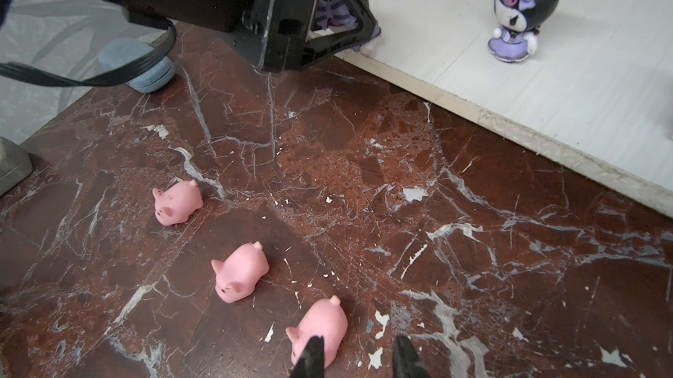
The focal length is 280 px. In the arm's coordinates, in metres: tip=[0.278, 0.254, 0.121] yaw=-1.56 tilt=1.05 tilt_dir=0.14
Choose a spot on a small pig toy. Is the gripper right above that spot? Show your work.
Small pig toy: pixel (238, 272)
Spot straight below the gripper: (388, 363)
Gap right in the image ≈ -0.110 m
Gap up in the image ≈ 0.058 m
Image right, in the arm's axes = (cos(yaw), sin(yaw)) = (cos(-1.56), sin(-1.56)) = (0.011, -1.000)
Image up, in the arm's axes = (-sin(yaw), cos(yaw)) = (1.000, 0.011)
Move = gap right * image right + gap up * image up = -0.110 * (0.011, -1.000) + 0.058 * (1.000, 0.011) = (0.057, 0.111) m
New position = tip + move = (0.278, 0.254) + (0.057, 0.111) = (0.335, 0.365) m
Length of the move = sqrt(0.057^2 + 0.111^2) = 0.125 m
Lined up (within 0.02 m)? 0.125 >= 0.02, so no
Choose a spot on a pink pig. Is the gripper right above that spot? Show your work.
Pink pig: pixel (178, 202)
Spot straight below the gripper: (388, 363)
Gap right in the image ≈ -0.192 m
Gap up in the image ≈ 0.128 m
Image right, in the arm's axes = (cos(yaw), sin(yaw)) = (cos(-1.56), sin(-1.56)) = (0.011, -1.000)
Image up, in the arm's axes = (-sin(yaw), cos(yaw)) = (1.000, 0.011)
Move = gap right * image right + gap up * image up = -0.192 * (0.011, -1.000) + 0.128 * (1.000, 0.011) = (0.126, 0.193) m
New position = tip + move = (0.278, 0.254) + (0.126, 0.193) = (0.404, 0.447) m
Length of the move = sqrt(0.126^2 + 0.193^2) = 0.230 m
Lined up (within 0.02 m)? 0.230 >= 0.02, so no
